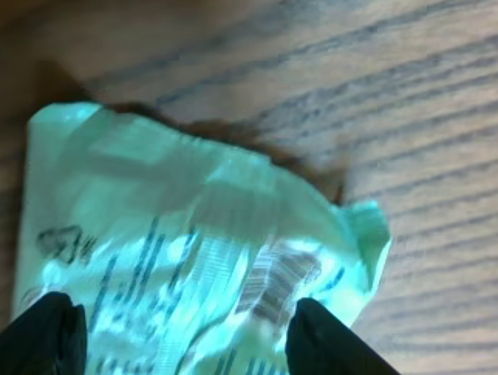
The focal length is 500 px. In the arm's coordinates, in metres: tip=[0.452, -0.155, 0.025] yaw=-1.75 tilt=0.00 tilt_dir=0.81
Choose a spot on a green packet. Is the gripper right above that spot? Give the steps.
Green packet: at (184, 236)
Going straight down, the gripper lands at: (176, 284)
Offset right in the image ≈ 0.002 m
Offset up in the image ≈ 0.011 m
Image right, in the arm's axes = (cos(yaw), sin(yaw)) = (cos(-1.75), sin(-1.75)) = (-0.178, -0.984)
Image up, in the arm's axes = (-sin(yaw), cos(yaw)) = (0.984, -0.178)
Move = offset right × image right + offset up × image up = 0.002 × (-0.178, -0.984) + 0.011 × (0.984, -0.178) = (0.010, -0.004) m
Goal = tip + move = (0.452, -0.155) + (0.010, -0.004) = (0.462, -0.159) m
Length of the move = √(0.010² + (-0.004)²) = 0.011 m
Lined up (within 0.02 m)? 0.011 < 0.02, so yes
